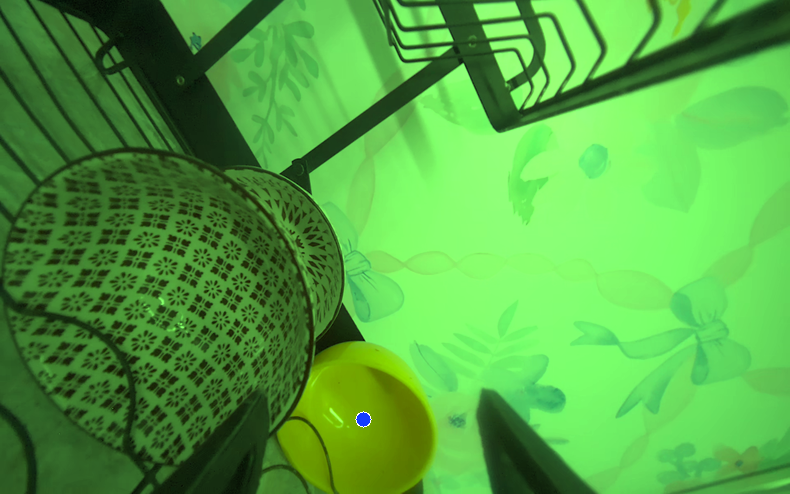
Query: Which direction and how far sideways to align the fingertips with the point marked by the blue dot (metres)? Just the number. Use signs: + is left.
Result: +0.006
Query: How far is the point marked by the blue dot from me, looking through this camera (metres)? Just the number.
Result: 0.219
